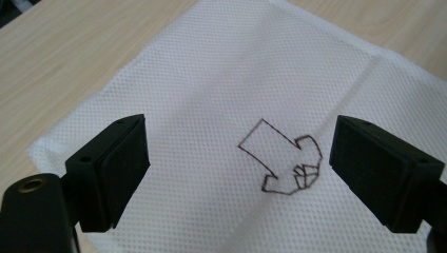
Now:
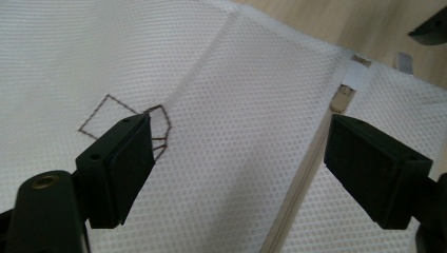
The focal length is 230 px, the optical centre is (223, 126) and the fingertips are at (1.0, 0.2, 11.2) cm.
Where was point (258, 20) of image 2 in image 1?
[402, 66]
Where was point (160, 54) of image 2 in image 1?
[308, 88]
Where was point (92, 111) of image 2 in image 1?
[248, 131]
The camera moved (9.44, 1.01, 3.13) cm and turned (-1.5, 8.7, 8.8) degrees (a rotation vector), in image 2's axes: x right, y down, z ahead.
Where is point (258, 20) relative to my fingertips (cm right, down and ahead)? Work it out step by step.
In image 1: (402, 66)
Lens distortion: small
Corrected for the turn = (402, 66) rotated by (1.5, -8.7, -8.8) degrees = (342, 44)
Shift in x = 342 - 258 = 84 px
Pixels from centre = 342 - 223 = 119 px
Depth = (focal length * move right - pixels from centre * move ahead) / shift = (230 * 9.44 - 119 * 3.13) / 84 = (2171.2 - 372.47) / 84 = 1798.73 / 84 = 21.4 cm
Right of the camera = (x - centre x) * depth / focal length = (258 - 223) * 21.4 / 230 = 3.3 cm
Down from the camera = (y - centre y) * depth / focal length = (20 - 126) * 21.4 / 230 = -9.9 cm
From the fingertips = (right, down, depth) - fingertips = (3.3, -9.9, 21.4) - (1.0, 0.2, 11.2) = (2.3, -10.1, 10.2) cm
Between the fingers? no
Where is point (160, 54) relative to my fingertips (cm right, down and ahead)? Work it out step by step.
In image 1: (308, 88)
Lens distortion: small
Corrected for the turn = (308, 88) rotated by (1.5, -8.7, -8.8) degrees = (264, 74)
Shift in x = 264 - 160 = 104 px
Pixels from centre = 264 - 223 = 41 px
Depth = (focal length * move right - pixels from centre * move ahead) / shift = (230 * 9.44 - 41 * 3.13) / 104 = (2171.2 - 128.33) / 104 = 2042.87 / 104 = 19.6 cm
Right of the camera = (x - centre x) * depth / focal length = (160 - 223) * 19.6 / 230 = -5.4 cm
Down from the camera = (y - centre y) * depth / focal length = (54 - 126) * 19.6 / 230 = -6.1 cm
From the fingertips = (right, down, depth) - fingertips = (-5.4, -6.1, 19.6) - (1.0, 0.2, 11.2) = (-6.4, -6.3, 8.4) cm
Between the fingers? no
